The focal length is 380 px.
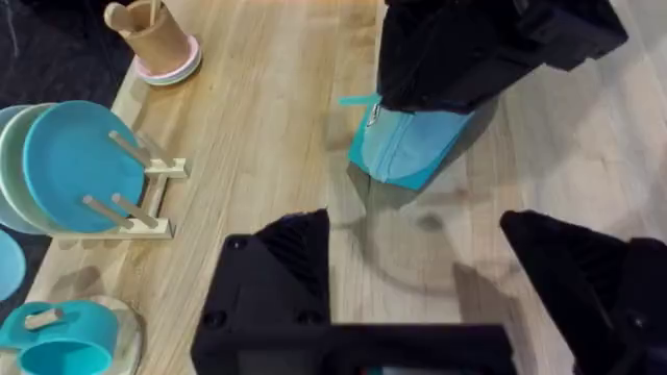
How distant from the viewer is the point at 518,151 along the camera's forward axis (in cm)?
35.9

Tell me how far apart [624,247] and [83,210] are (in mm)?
362

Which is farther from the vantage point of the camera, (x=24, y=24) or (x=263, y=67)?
(x=24, y=24)

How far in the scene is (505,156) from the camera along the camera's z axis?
0.358 m

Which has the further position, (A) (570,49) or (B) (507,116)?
(B) (507,116)

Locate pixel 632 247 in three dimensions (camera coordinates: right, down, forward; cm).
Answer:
(9.9, 1.8, 12.4)

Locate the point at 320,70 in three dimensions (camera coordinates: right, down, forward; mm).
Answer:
(-12, -141, 442)

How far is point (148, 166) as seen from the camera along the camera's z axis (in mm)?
385

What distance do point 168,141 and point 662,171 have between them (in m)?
0.480

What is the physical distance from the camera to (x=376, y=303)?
311mm

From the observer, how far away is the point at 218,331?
0.373ft

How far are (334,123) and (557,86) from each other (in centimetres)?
23.1

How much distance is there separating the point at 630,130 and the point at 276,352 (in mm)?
398

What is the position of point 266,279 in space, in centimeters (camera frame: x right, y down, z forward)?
(-2.3, 3.2, 13.5)

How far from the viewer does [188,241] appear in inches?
14.19

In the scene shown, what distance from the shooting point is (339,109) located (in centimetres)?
41.0

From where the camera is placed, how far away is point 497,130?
1.222ft

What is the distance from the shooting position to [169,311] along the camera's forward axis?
1.085 feet

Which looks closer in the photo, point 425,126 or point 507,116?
point 425,126

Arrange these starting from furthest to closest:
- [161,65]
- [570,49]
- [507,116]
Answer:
[161,65] > [507,116] > [570,49]

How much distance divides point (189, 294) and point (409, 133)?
0.235m

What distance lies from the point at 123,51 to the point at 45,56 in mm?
438

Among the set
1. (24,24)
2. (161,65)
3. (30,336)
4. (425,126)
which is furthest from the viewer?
(24,24)
